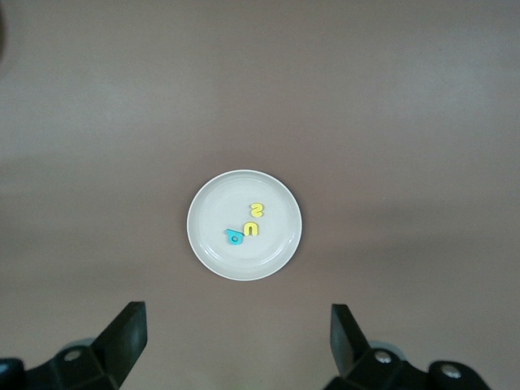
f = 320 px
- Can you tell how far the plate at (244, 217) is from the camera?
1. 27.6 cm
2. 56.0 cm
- 2
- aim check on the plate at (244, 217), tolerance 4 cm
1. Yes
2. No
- 1
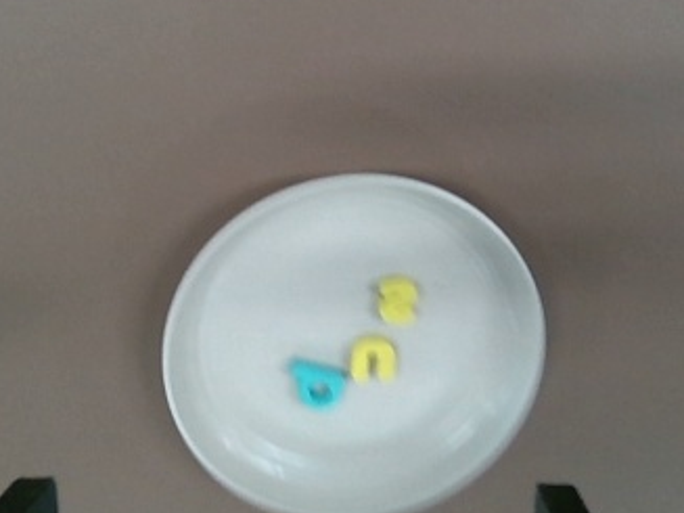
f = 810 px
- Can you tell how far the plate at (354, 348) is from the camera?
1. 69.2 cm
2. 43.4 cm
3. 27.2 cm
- 2
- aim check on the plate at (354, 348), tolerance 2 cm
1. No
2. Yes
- 1
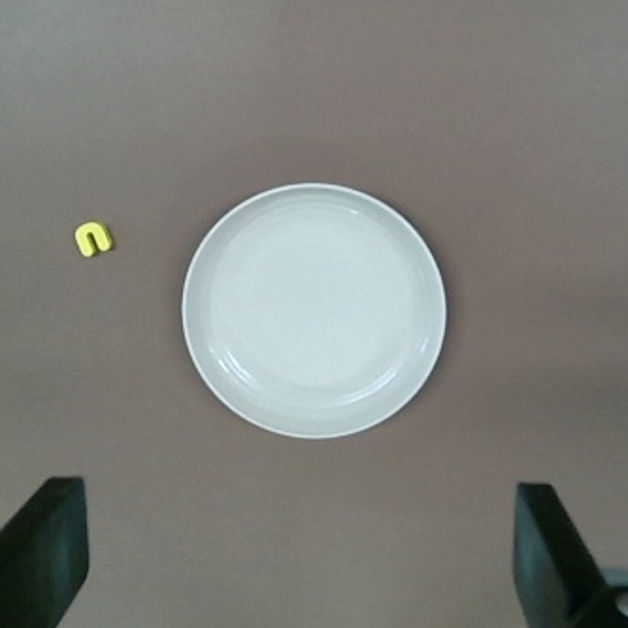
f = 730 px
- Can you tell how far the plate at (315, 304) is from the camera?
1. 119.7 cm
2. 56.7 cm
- 2
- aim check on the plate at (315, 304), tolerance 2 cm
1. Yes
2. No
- 2
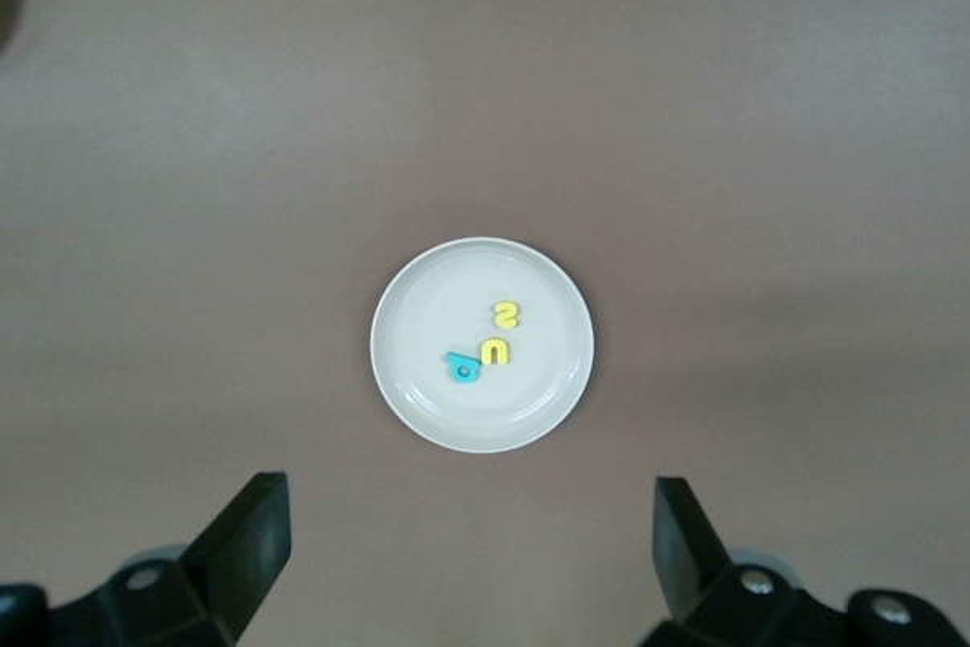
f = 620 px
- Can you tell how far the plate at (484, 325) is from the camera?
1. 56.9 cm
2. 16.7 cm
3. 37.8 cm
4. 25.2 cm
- 1
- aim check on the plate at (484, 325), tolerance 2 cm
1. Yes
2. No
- 2
